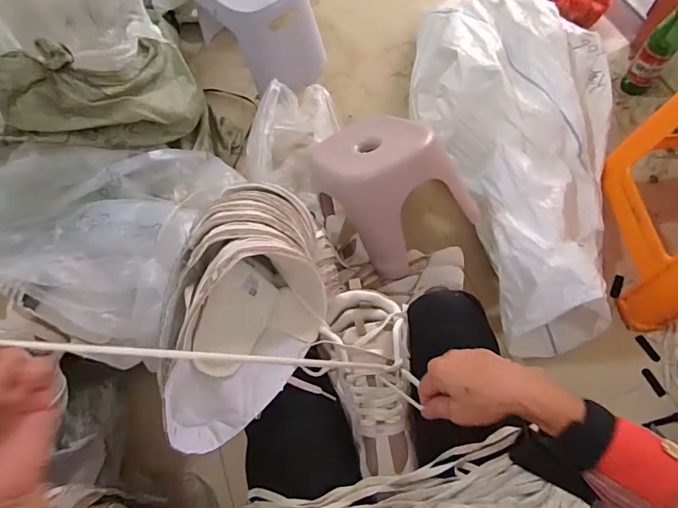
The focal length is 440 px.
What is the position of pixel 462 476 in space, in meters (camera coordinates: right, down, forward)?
(0.134, 0.241, 0.470)

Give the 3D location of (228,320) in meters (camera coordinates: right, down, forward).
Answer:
(-0.127, 0.077, 0.517)

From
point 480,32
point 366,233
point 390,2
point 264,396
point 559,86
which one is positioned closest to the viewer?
point 264,396

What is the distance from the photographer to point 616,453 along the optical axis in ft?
1.060

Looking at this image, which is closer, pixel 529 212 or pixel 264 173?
pixel 529 212

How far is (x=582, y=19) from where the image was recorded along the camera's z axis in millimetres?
1151

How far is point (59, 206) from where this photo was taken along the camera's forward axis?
883mm

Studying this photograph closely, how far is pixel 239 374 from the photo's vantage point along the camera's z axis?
1.649 ft

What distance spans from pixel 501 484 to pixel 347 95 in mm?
1008

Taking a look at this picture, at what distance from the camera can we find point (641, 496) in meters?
0.310

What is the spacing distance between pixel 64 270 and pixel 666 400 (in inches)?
46.58

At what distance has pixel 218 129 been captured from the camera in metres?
1.183

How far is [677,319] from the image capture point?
869 mm

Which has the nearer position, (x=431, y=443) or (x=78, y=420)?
(x=431, y=443)

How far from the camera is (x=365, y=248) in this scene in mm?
818

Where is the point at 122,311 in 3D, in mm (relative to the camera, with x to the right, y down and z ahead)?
(-372, 99, 776)

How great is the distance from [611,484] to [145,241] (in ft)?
2.611

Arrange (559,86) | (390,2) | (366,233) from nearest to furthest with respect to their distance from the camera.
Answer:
(366,233), (559,86), (390,2)

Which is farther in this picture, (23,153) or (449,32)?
(449,32)

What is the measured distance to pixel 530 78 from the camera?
3.100 ft

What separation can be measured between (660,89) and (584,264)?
0.751 metres

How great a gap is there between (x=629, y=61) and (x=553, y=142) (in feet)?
1.724

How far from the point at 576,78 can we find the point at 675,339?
0.619 m
